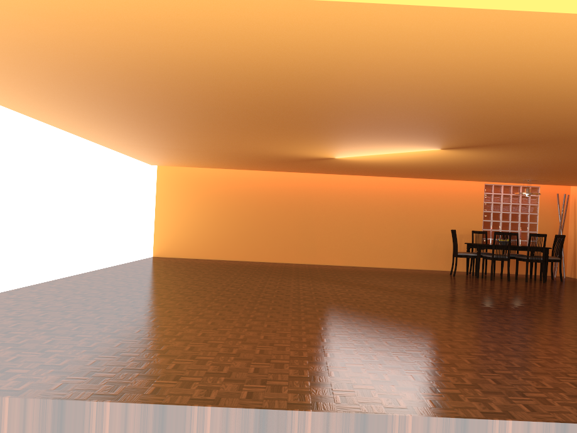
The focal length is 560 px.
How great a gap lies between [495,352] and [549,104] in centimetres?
180

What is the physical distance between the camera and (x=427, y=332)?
13.7 ft

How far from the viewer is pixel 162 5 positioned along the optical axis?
2495mm

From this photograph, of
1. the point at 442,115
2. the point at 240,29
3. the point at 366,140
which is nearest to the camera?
the point at 240,29

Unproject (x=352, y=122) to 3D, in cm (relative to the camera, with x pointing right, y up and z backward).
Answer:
(58, 85, -505)

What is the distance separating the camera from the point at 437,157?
714 centimetres

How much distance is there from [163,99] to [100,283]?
272 cm

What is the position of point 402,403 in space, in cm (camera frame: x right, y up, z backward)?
(51, -83, -246)

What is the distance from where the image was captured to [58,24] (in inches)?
111

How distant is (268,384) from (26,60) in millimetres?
2506

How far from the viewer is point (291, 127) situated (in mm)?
5454

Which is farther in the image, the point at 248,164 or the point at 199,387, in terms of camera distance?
the point at 248,164

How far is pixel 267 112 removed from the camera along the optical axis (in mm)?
4769

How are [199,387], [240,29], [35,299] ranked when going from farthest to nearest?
[35,299]
[240,29]
[199,387]

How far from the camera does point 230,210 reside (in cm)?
1075

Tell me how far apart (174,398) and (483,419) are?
4.31 ft

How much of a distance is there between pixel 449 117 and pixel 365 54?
179cm

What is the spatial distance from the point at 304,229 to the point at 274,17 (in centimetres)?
825

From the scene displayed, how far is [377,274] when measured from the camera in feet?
30.1

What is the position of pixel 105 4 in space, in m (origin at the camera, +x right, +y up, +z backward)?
(-0.82, 0.95, -2.51)

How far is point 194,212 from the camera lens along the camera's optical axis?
1075cm

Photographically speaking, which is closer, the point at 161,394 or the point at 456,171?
the point at 161,394

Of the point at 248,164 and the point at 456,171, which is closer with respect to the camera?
the point at 456,171
